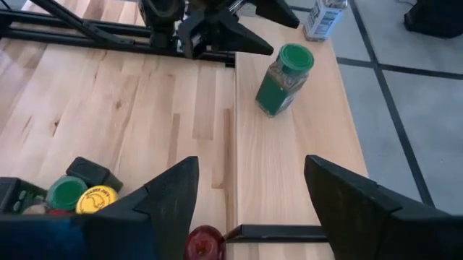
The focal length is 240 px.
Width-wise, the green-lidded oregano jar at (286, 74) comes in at 5 cm.
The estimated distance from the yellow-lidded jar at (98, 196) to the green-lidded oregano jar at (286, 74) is 29 cm.
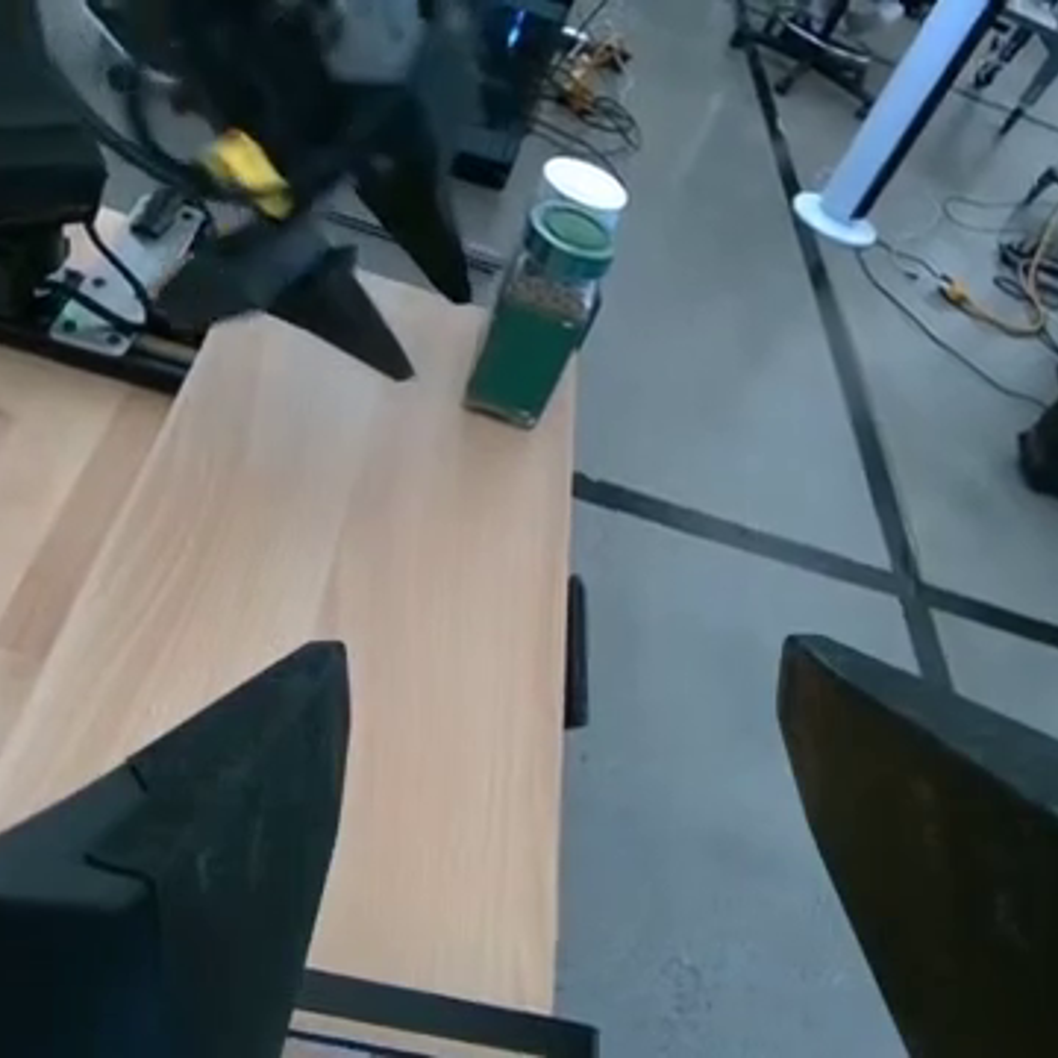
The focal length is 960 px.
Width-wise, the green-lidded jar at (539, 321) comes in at 5 cm.
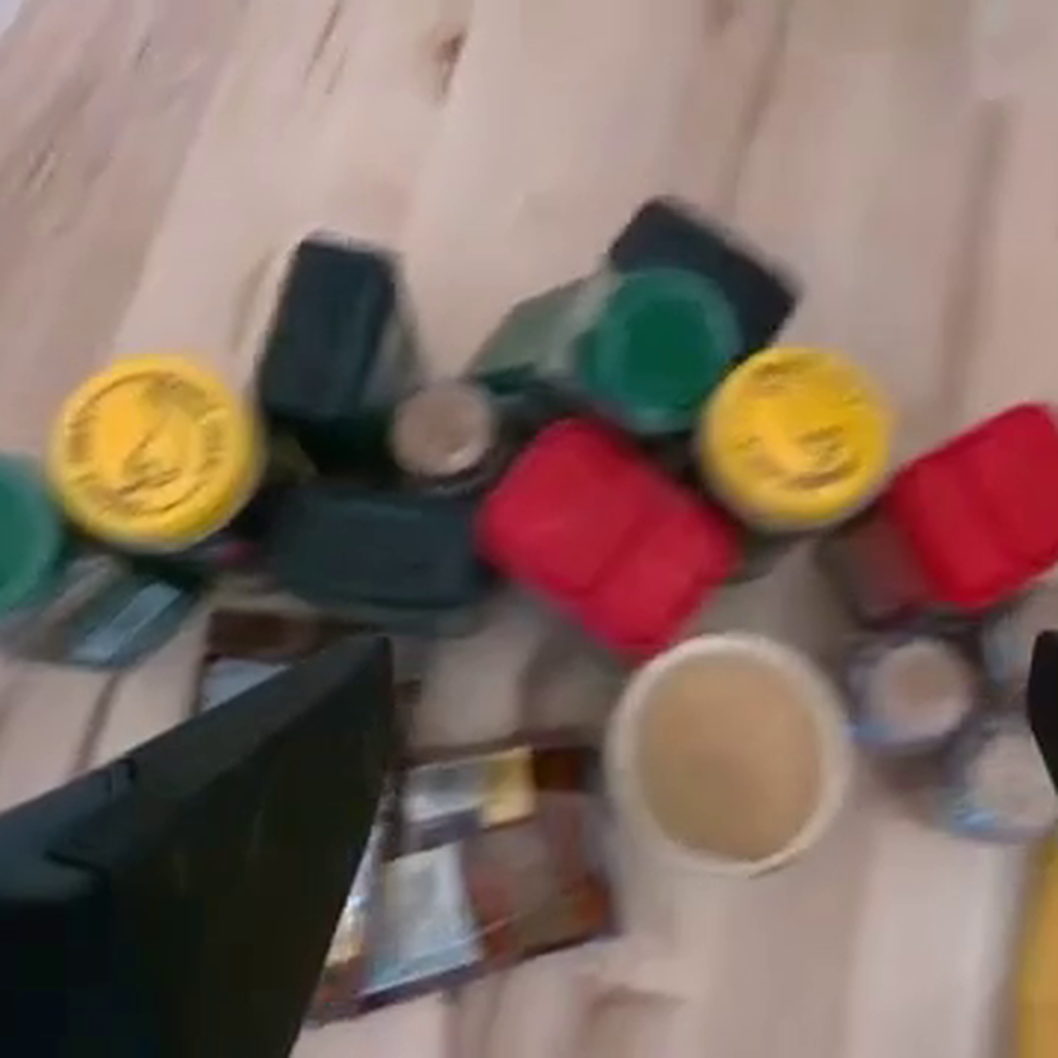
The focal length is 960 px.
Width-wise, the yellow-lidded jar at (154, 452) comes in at 5 cm.
